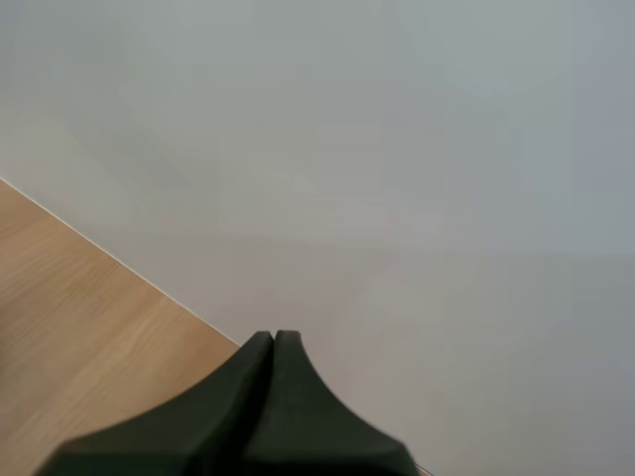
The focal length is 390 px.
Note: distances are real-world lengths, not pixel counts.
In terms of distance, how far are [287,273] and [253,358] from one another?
279 millimetres

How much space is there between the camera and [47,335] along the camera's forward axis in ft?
1.401

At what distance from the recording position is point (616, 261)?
0.231m

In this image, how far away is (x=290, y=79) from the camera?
25.0 cm

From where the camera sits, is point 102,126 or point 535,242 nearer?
point 535,242

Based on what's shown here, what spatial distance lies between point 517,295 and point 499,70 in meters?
0.156

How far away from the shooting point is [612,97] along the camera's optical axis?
0.607ft

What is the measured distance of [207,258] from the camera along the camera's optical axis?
0.417 metres

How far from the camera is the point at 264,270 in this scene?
1.259ft

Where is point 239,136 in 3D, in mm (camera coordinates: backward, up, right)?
(-298, 82, -62)

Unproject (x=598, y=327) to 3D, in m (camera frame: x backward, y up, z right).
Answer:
(-0.262, -0.059, 0.192)

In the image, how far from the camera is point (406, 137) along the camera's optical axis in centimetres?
24.0

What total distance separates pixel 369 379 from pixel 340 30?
337mm

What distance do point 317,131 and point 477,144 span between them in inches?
4.09

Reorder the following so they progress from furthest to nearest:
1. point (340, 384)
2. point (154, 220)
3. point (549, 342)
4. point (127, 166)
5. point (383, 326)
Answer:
1. point (340, 384)
2. point (154, 220)
3. point (127, 166)
4. point (383, 326)
5. point (549, 342)

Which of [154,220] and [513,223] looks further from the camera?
[154,220]

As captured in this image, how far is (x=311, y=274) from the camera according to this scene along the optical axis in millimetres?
356

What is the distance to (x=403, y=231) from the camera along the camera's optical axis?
284 mm

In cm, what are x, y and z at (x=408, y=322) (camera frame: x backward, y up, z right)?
(-33.9, -7.1, 7.8)

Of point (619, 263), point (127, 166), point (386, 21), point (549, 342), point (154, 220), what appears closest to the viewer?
point (386, 21)

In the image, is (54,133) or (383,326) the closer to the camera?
(383,326)

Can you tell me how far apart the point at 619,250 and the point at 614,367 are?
0.104m

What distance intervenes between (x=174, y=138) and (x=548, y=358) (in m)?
0.354
